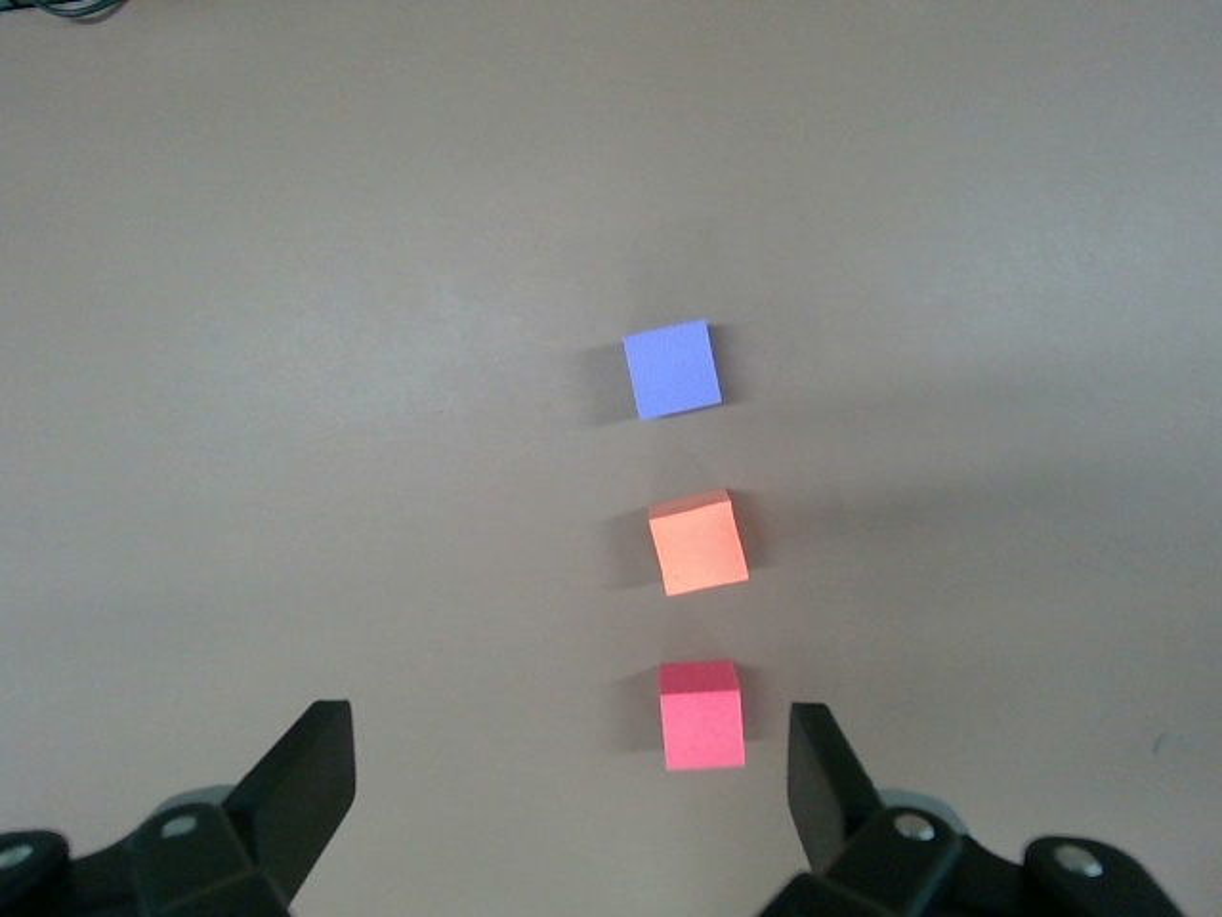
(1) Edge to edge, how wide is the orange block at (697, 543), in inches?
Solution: 2.4
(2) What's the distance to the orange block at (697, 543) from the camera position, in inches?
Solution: 21.4
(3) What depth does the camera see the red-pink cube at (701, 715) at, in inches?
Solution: 22.3
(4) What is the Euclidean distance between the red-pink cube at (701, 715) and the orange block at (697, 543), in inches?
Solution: 5.4
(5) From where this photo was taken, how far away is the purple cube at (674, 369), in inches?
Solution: 20.9
